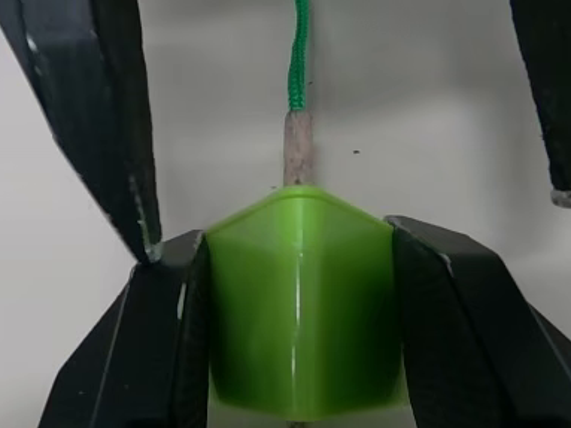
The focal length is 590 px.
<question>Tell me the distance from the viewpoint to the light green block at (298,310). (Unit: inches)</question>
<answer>~3.2 inches.</answer>
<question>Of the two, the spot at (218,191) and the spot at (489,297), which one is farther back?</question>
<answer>The spot at (218,191).</answer>
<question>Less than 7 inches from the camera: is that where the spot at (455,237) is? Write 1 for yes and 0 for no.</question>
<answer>1</answer>
